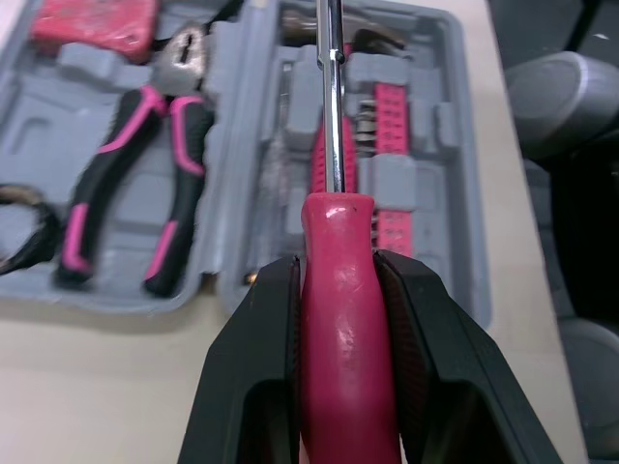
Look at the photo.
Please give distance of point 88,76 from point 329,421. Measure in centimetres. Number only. 21
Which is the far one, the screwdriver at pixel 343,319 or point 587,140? point 587,140
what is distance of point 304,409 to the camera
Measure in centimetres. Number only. 7
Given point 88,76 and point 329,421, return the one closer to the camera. point 329,421
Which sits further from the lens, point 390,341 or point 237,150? point 237,150
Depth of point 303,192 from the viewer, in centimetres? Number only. 18
